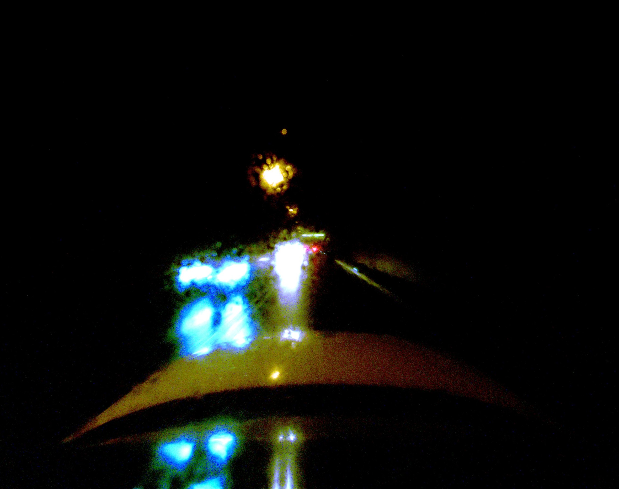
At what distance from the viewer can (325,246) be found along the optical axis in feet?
253

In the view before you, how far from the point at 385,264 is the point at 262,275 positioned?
229 inches

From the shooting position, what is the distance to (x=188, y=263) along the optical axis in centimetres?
1234

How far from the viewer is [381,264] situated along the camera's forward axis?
12.2m

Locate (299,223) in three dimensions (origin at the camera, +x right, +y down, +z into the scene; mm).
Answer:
(-4817, -6454, 76715)

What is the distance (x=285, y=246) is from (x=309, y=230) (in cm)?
4203

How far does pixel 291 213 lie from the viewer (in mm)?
24434

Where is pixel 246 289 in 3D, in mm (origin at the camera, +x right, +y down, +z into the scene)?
(-2868, 1930, 9796)

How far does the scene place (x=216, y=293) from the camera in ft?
31.2

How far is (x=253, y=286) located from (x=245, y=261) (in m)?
1.15

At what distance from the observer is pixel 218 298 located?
9.49 meters

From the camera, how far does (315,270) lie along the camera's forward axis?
77014mm

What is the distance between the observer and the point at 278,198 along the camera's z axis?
17.4 m

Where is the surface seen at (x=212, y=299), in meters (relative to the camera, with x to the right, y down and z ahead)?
(-4.07, 2.22, 9.32)

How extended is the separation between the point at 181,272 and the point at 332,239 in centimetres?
6684

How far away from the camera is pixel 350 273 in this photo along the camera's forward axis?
12271 mm
